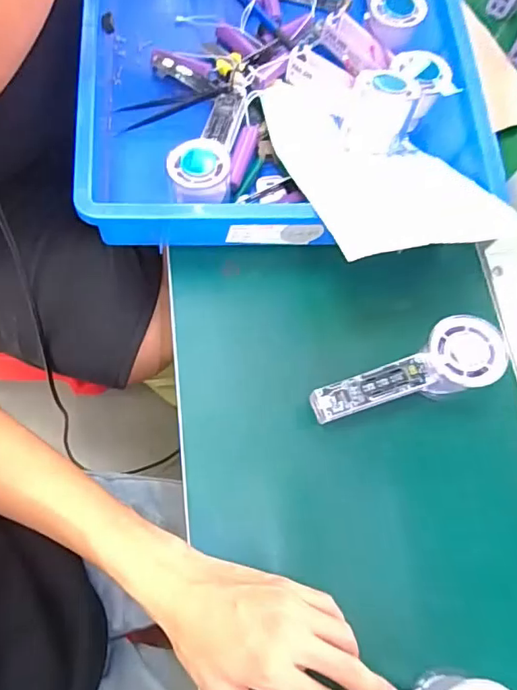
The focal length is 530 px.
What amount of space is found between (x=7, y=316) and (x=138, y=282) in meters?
0.159

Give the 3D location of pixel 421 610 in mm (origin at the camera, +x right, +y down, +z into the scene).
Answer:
(118, 203, 426)

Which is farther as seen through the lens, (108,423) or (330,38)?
(108,423)

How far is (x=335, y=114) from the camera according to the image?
559 millimetres

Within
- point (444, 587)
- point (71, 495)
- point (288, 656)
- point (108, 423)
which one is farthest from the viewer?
point (108, 423)

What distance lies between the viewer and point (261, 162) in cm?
54.3

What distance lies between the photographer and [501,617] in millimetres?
415

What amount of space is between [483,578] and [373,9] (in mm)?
554

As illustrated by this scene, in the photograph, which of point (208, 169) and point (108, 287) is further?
point (108, 287)

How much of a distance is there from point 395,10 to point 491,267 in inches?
11.55

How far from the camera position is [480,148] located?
53.2cm

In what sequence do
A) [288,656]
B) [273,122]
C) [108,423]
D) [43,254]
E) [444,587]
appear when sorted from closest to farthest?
[288,656] → [444,587] → [43,254] → [273,122] → [108,423]

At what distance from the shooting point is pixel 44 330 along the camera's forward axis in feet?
1.680

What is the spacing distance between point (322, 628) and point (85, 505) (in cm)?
18.2

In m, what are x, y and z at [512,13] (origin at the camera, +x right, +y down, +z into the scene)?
(0.310, -0.419, 0.737)

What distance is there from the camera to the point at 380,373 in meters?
0.453

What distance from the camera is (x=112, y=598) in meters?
0.516

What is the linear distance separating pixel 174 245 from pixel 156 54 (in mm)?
220

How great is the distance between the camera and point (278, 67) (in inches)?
22.41

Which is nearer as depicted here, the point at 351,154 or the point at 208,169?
the point at 208,169

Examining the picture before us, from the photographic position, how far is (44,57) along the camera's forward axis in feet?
1.980

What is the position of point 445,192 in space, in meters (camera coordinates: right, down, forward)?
(0.162, -0.137, 0.515)

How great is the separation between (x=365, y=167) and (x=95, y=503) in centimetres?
41.2
